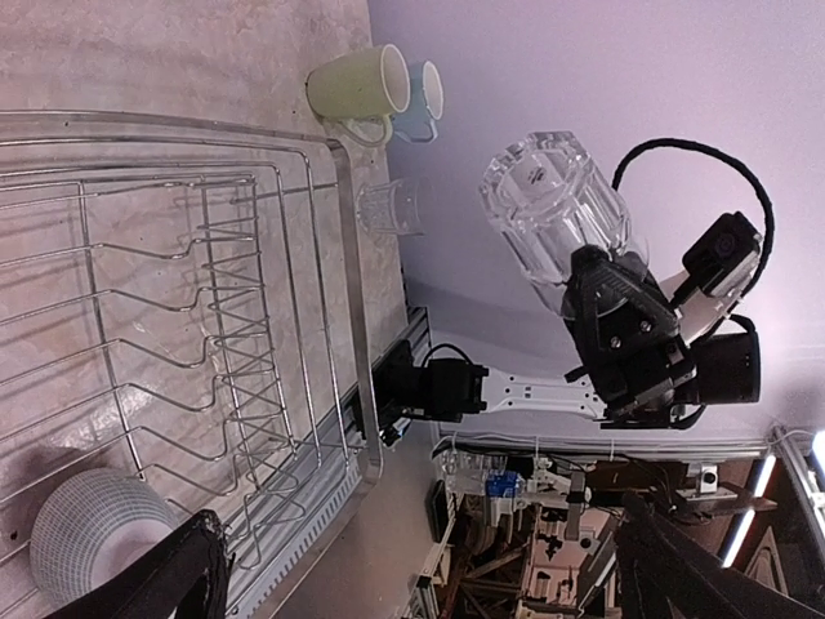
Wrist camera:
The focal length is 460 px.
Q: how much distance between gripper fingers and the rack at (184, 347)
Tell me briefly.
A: Estimated at 301 mm.
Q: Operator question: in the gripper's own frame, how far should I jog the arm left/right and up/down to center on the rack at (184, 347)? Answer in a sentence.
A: It's 182 mm left and 85 mm down.
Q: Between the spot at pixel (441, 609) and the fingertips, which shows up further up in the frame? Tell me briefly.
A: The fingertips are further up in the frame.
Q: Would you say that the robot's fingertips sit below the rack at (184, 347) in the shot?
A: Yes.
